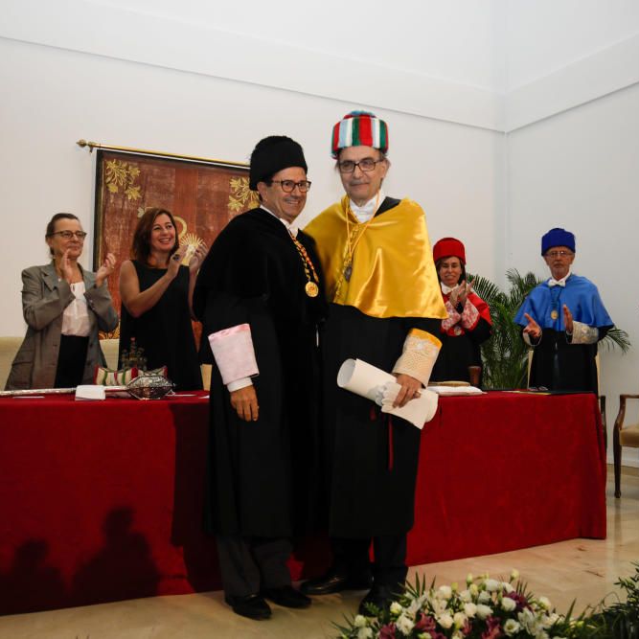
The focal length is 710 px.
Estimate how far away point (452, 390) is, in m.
3.713
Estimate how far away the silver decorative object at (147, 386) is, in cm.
297.9
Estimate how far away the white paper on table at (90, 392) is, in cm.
292.2
